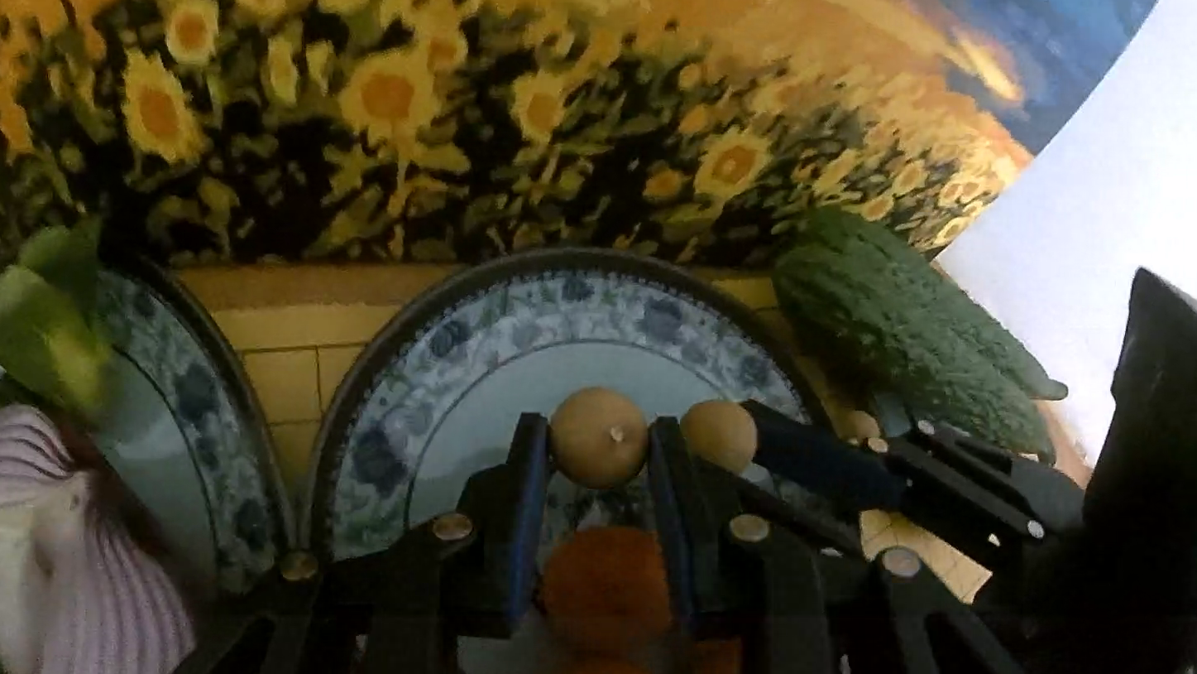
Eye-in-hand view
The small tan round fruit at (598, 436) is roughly 2.2 centimetres across.
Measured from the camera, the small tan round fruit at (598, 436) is 10.8 centimetres away.
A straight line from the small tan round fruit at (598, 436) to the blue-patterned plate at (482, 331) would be 5.4 centimetres long.
